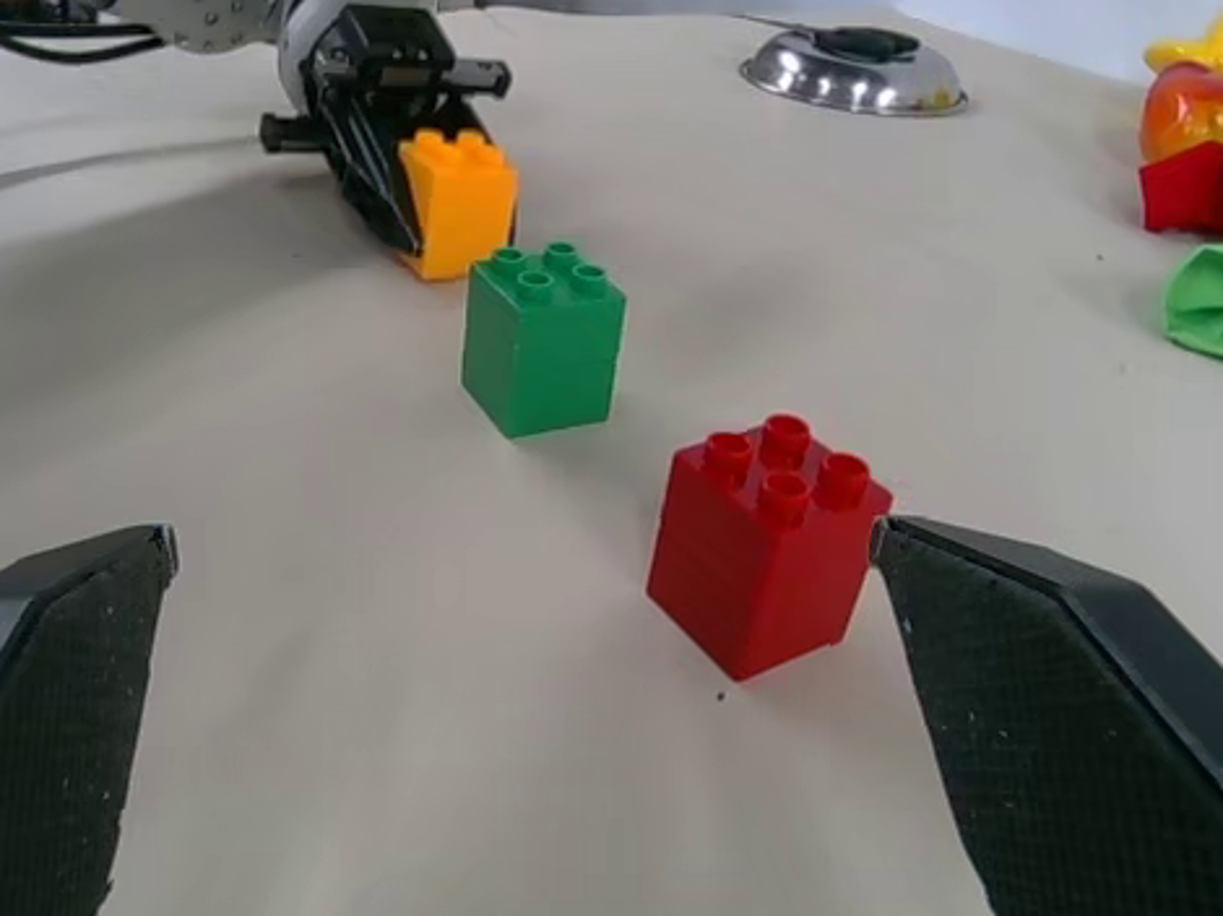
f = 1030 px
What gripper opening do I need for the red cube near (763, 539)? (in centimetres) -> roughly 4.2 cm
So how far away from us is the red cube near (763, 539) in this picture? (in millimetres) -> Depth: 190 mm.
